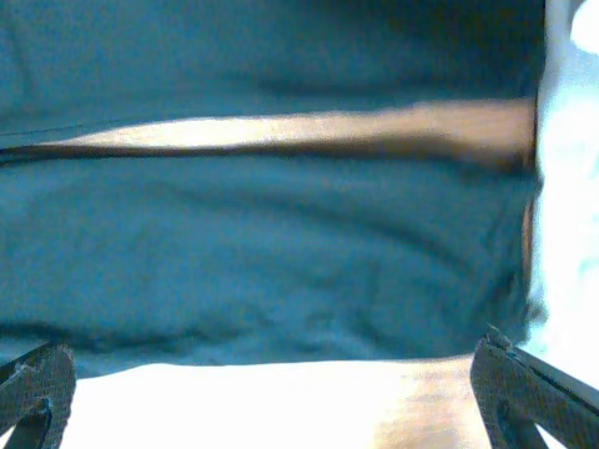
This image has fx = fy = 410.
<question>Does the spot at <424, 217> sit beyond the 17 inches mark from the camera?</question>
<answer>Nope</answer>
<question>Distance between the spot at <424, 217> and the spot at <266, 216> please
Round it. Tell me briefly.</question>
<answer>Approximately 4 inches.</answer>
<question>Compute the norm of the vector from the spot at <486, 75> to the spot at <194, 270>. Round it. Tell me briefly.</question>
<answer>approx 8 inches</answer>
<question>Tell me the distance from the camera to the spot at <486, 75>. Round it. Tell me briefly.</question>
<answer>Maybe 9 inches.</answer>
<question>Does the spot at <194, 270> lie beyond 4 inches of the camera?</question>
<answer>Yep</answer>
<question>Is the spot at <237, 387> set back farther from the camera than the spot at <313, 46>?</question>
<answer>Yep</answer>
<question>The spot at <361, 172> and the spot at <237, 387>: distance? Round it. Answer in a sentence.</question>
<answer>It's about 6 inches.</answer>
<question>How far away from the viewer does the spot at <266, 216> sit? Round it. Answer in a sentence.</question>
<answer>The spot at <266, 216> sits about 9 inches away.</answer>
